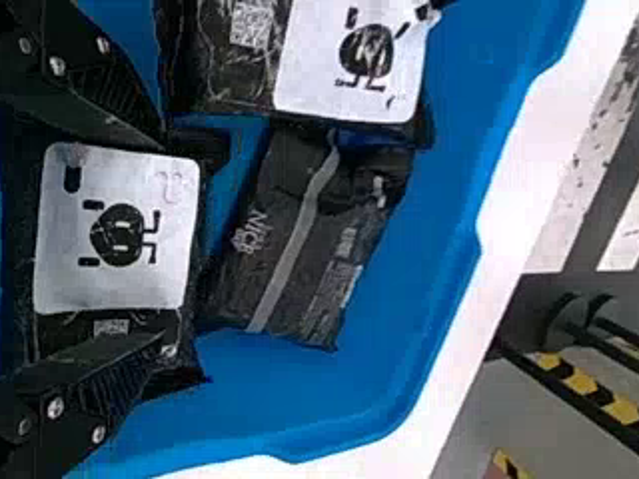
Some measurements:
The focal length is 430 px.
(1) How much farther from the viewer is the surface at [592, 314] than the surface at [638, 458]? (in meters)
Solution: 0.46 m.
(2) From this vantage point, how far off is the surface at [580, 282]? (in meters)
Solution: 2.14 m.
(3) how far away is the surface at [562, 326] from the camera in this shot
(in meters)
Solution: 2.17 m.
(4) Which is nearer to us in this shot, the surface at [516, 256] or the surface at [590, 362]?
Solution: The surface at [516, 256].
